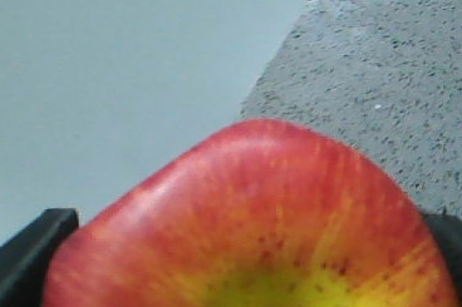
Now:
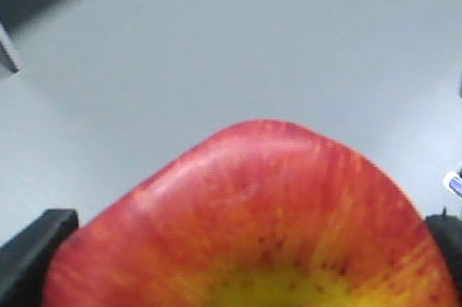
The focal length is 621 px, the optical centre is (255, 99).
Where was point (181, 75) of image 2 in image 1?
[36, 78]
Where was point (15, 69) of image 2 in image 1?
out of view
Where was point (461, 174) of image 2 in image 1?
hidden
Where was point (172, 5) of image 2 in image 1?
[14, 1]
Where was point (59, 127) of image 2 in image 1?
out of view
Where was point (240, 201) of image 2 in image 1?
moved
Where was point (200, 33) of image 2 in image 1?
[49, 27]
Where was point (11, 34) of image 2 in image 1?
out of view
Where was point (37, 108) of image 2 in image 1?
out of view
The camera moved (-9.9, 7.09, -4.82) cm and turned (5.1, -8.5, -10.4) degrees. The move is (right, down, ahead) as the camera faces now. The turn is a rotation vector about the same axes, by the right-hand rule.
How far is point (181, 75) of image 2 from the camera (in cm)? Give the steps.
In image 1: (36, 78)
Lens distortion: small
With the camera's turn undone = (36, 78) rotated by (-5.1, 8.5, 10.4) degrees = (137, 103)
Parallax in x = 137 - 181 = -44 px
Pixels from centre = 137 - 255 = -118 px
Depth = (focal length × move right - pixels from centre × move ahead) / parallax = (621 × (-9.9) - (-118) × (-4.82)) / (-44) = (-6147.9 - 568.76) / (-44) = -6716.66 / (-44) = 152.7 cm
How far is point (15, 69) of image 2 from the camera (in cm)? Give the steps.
In image 1: out of view, so can't triangulate
Depth by eye ≈ 161.7 cm
